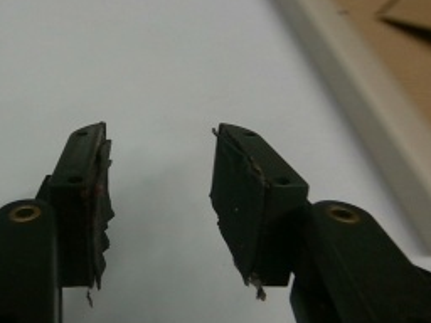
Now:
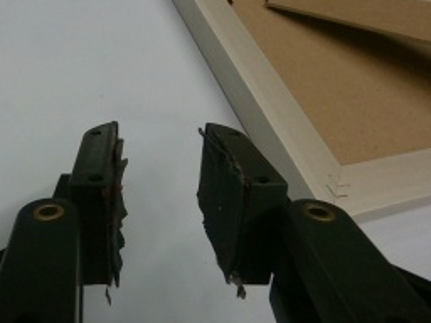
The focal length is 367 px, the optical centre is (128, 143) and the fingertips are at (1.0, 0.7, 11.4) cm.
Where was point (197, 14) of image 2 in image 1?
[307, 23]
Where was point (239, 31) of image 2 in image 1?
[352, 42]
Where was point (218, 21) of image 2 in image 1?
[329, 31]
